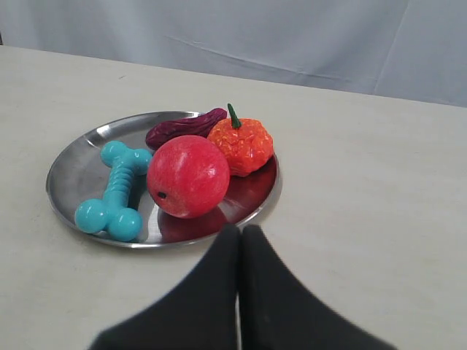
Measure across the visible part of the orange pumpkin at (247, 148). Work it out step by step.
Real span: about 7.6 cm
Opposite edges: (227, 117), (259, 168)
Span in the image = sqrt((259 - 227)^2 + (168 - 117)^2) = 60 px
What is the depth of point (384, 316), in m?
0.291
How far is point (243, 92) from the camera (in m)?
0.634
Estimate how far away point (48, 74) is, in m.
0.667
